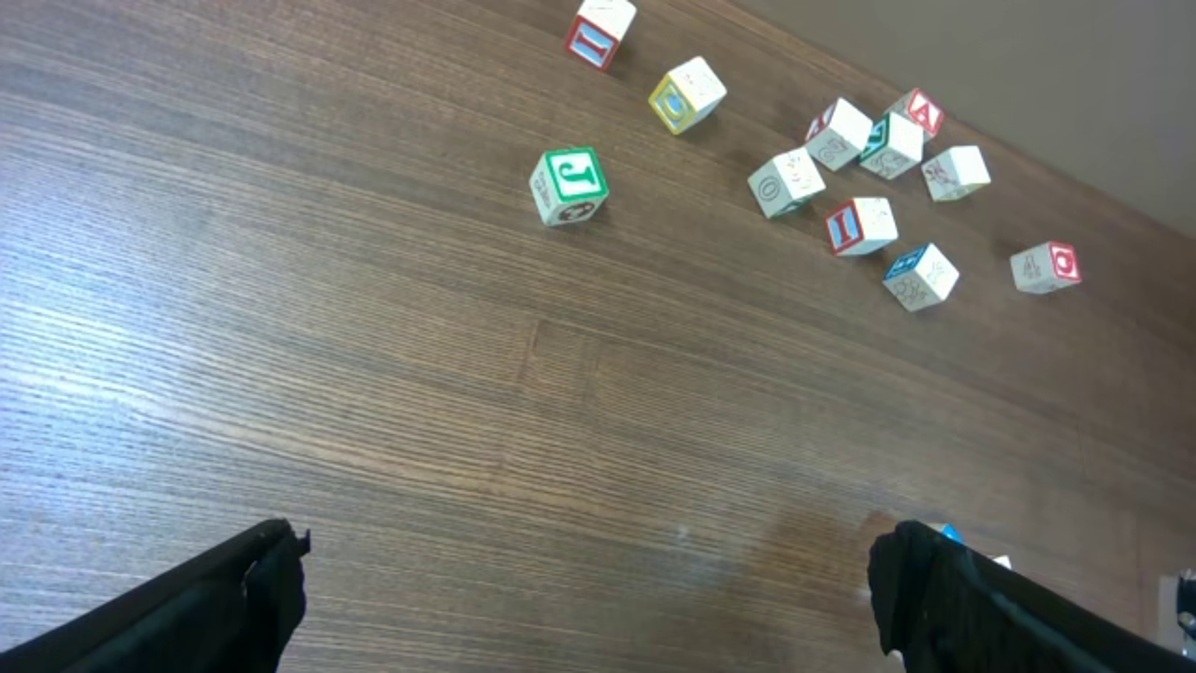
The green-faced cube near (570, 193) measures 40 mm across.
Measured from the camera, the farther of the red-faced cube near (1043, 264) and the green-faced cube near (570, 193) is the red-faced cube.
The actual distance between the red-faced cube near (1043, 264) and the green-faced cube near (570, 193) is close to 377 mm.
